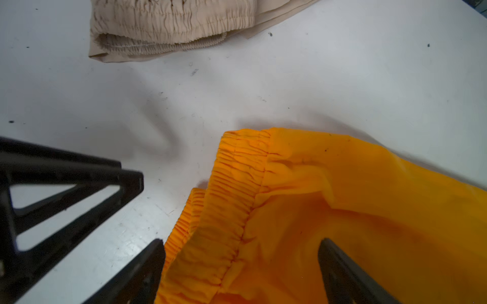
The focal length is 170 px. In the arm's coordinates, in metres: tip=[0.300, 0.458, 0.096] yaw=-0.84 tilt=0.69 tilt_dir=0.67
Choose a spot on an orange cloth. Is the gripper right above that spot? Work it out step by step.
Orange cloth: pixel (300, 187)
Spot straight below the gripper: (238, 228)
Gap right in the image ≈ 0.058 m
Gap up in the image ≈ 0.031 m
Image right, in the arm's axes = (cos(yaw), sin(yaw)) = (cos(-0.84), sin(-0.84)) = (0.667, -0.745)
Image up, in the arm's axes = (-sin(yaw), cos(yaw)) = (0.745, 0.667)
Move = gap right × image right + gap up × image up = 0.058 × (0.667, -0.745) + 0.031 × (0.745, 0.667) = (0.062, -0.023) m
Target = tip + move = (0.300, 0.458) + (0.062, -0.023) = (0.362, 0.435) m
Length of the move = √(0.062² + (-0.023)²) = 0.066 m
Lined up (within 0.02 m)? 0.066 ≥ 0.02, so no
